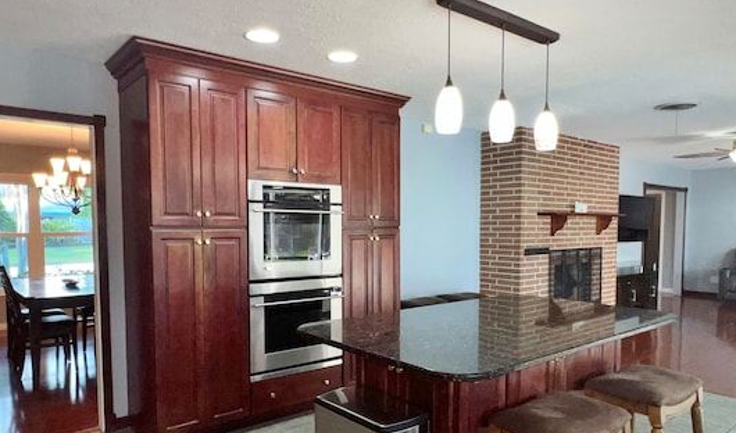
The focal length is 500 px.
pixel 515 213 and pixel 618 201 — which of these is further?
pixel 618 201

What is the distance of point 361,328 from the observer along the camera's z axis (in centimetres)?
219

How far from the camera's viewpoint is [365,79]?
3338 millimetres

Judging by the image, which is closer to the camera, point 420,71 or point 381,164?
point 420,71

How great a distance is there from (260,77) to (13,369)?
349 centimetres

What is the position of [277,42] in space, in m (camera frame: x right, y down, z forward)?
(-0.47, -0.90, 2.65)

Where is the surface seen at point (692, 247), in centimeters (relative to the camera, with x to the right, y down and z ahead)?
(559, 54, 860)

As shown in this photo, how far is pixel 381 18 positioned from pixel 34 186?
19.0 feet

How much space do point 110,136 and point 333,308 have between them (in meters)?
1.76

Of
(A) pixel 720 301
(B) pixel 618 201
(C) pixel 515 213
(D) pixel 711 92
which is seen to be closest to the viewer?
(D) pixel 711 92

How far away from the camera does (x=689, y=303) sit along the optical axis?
7.91 m

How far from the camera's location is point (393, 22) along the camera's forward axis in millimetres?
2370

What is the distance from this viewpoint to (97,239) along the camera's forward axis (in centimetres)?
308

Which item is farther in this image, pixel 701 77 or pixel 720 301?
pixel 720 301

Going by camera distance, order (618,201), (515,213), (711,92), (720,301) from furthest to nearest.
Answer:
1. (720,301)
2. (618,201)
3. (515,213)
4. (711,92)

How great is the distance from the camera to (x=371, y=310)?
12.0ft

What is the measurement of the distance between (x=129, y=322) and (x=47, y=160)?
14.1 ft

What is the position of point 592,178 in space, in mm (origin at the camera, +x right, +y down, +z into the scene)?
(2494, -422, 5587)

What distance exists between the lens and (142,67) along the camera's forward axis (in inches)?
107

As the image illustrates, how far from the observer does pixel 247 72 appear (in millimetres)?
3033

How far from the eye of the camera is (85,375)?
4278 mm

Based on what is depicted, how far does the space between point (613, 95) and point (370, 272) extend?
2.17m

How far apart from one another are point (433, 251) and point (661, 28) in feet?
9.06
